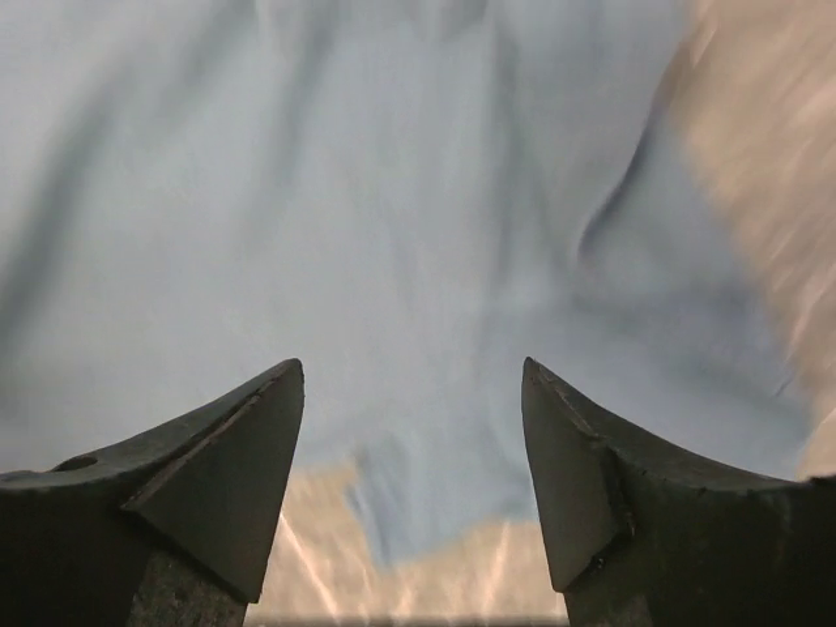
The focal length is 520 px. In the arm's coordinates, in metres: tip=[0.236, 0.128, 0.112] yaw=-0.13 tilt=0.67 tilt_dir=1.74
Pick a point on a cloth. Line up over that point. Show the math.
Cloth: pixel (408, 196)
Where the gripper would land: (471, 298)
Gap right in the image ≈ -0.031 m
Gap up in the image ≈ 0.049 m
Image right, in the arm's axes = (cos(yaw), sin(yaw)) = (cos(-0.13), sin(-0.13)) = (0.992, -0.130)
Image up, in the arm's axes = (-sin(yaw), cos(yaw)) = (0.130, 0.992)
Move = gap right * image right + gap up * image up = -0.031 * (0.992, -0.130) + 0.049 * (0.130, 0.992) = (-0.024, 0.053) m
Target = tip + move = (0.236, 0.128) + (-0.024, 0.053) = (0.212, 0.181) m
Distance to move = sqrt((-0.024)^2 + 0.053^2) = 0.058 m
Lined up before the move (within 0.02 m)? 0.058 >= 0.02, so no
